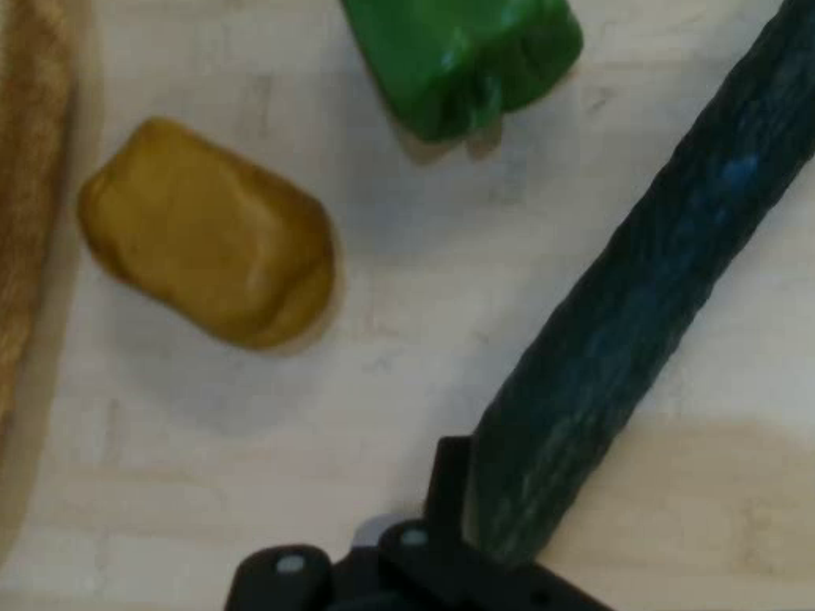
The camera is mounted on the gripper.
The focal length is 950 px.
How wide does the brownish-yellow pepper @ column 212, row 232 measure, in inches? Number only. 2
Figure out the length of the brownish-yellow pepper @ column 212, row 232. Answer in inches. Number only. 3
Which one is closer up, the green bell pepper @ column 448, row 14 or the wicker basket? green bell pepper
